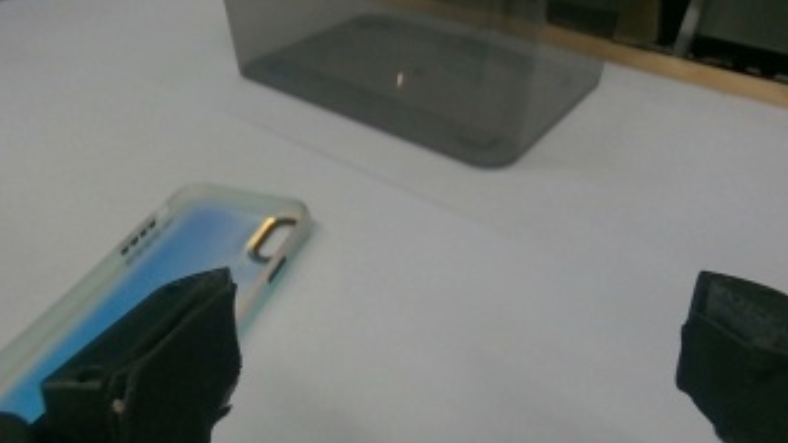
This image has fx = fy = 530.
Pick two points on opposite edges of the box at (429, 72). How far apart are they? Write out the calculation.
Physical size ≈ 25.1 cm
Edges: (241, 72), (600, 72)
Size in pixels = 600 - 241 = 359 px
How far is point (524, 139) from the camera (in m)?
0.30
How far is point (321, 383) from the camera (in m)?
0.20
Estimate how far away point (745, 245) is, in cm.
25.5
